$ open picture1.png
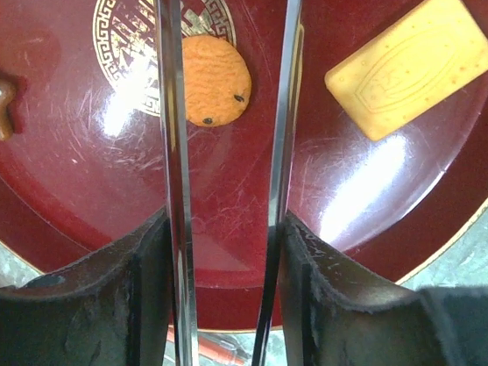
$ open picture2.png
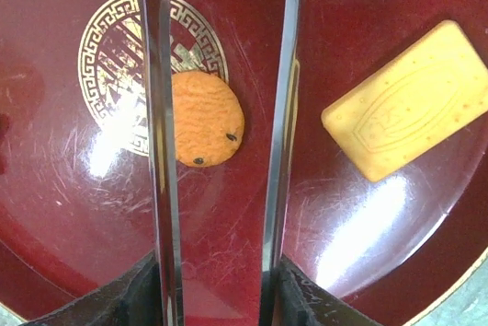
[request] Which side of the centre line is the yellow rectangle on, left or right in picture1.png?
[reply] right
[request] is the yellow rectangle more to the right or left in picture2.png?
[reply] right
